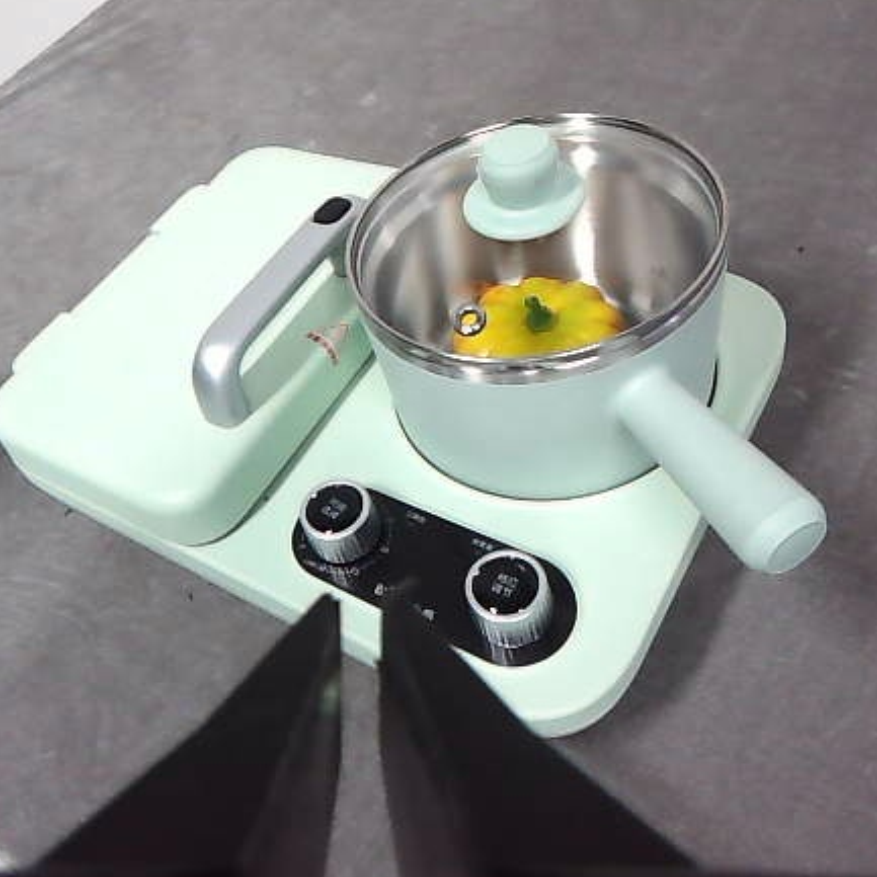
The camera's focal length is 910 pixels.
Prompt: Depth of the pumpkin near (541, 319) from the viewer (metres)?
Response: 0.398 m

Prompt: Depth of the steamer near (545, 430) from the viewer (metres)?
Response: 0.367 m

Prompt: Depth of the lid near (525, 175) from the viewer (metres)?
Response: 0.358 m

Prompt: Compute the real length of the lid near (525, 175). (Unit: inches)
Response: 6.1 in

